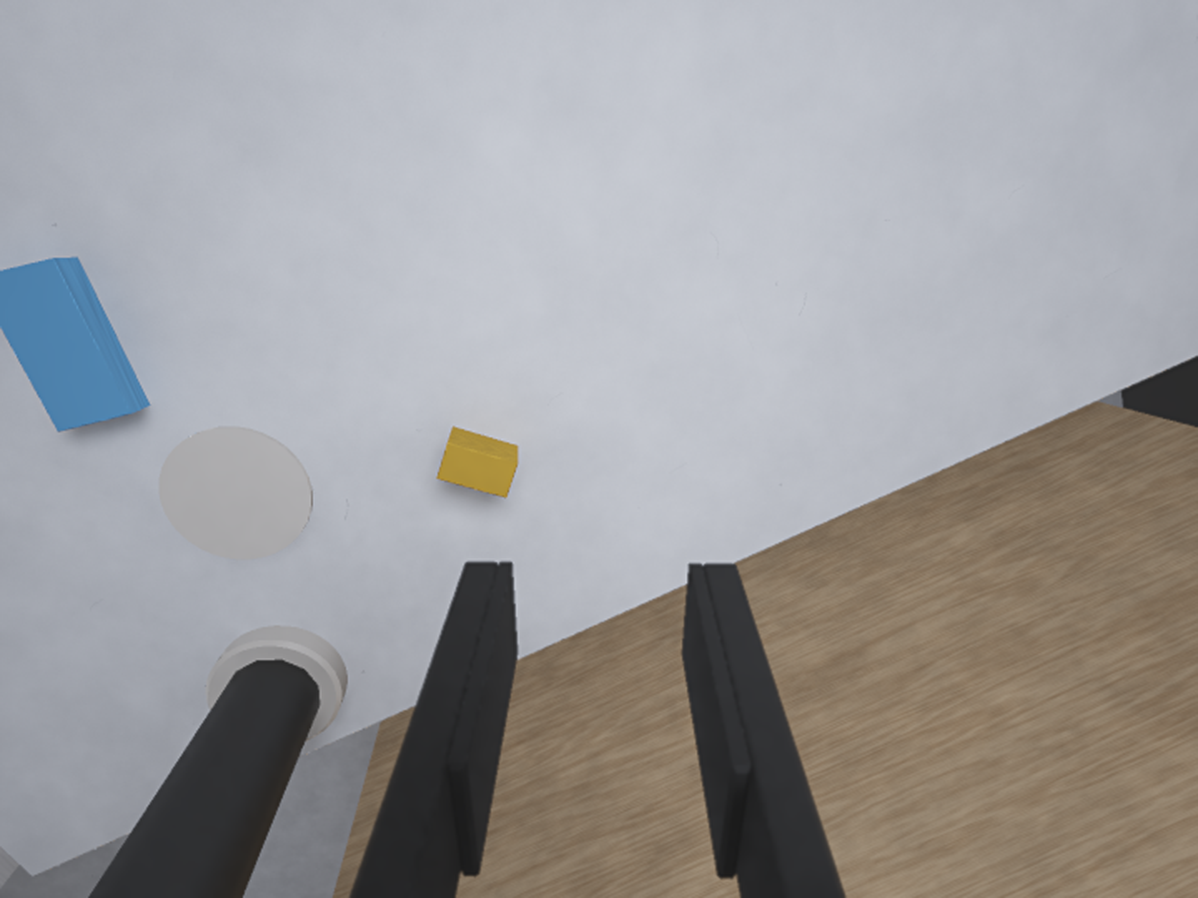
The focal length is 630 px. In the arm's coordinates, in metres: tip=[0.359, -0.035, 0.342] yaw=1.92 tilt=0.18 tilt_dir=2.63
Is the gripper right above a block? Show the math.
Block: pixel (478, 463)
Going straight down, the gripper lands at: (530, 326)
Offset right in the picture ≈ -0.035 m
Offset up in the picture ≈ -0.079 m
Picture right, in the arm's axes = (cos(yaw), sin(yaw)) = (cos(1.92), sin(1.92)) = (-0.342, 0.940)
Picture up, in the arm's axes = (-sin(yaw), cos(yaw)) = (-0.940, -0.342)
Move = offset right × picture right + offset up × picture up = -0.035 × (-0.342, 0.940) + (-0.079) × (-0.940, -0.342) = (0.086, -0.006) m
Target = tip + move = (0.359, -0.035) + (0.086, -0.006) = (0.445, -0.041) m
Distance to move = √(0.086² + (-0.006)²) = 0.086 m
Lined up (within 0.02 m)? 0.086 ≥ 0.02, so no
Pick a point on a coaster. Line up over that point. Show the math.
Coaster: pixel (235, 493)
Going straight down, the gripper lands at: (530, 326)
Offset right in the picture ≈ -0.194 m
Offset up in the picture ≈ -0.105 m
Picture right, in the arm's axes = (cos(yaw), sin(yaw)) = (cos(1.92), sin(1.92)) = (-0.342, 0.940)
Picture up, in the arm's axes = (-sin(yaw), cos(yaw)) = (-0.940, -0.342)
Move = offset right × picture right + offset up × picture up = -0.194 × (-0.342, 0.940) + (-0.105) × (-0.940, -0.342) = (0.165, -0.146) m
Target = tip + move = (0.359, -0.035) + (0.165, -0.146) = (0.524, -0.181) m
Distance to move = √(0.165² + (-0.146)²) = 0.220 m
Lined up before moving (within 0.02 m)? 0.220 ≥ 0.02, so no
